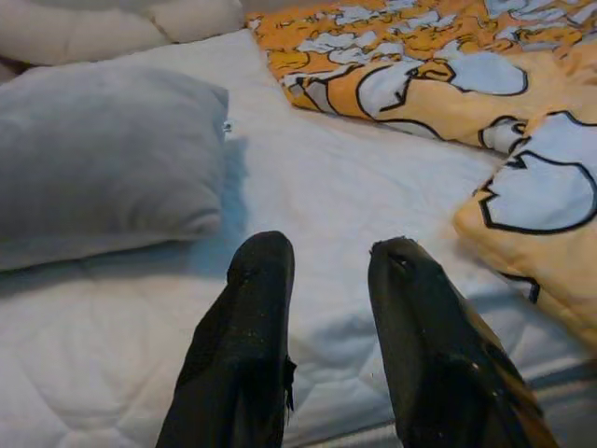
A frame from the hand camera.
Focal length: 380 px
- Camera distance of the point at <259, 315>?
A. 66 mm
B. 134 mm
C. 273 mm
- A
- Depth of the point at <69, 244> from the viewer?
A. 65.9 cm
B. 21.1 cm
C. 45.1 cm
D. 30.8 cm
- D
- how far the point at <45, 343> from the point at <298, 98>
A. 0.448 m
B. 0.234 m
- A
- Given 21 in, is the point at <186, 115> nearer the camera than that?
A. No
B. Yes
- B
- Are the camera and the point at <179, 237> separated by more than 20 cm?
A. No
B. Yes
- B
